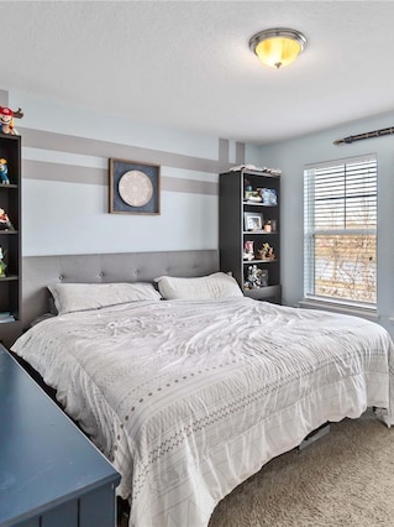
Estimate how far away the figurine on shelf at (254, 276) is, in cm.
448.4
